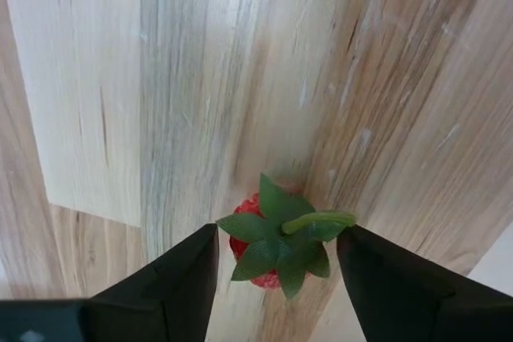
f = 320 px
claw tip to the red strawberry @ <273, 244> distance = 0.4 in.
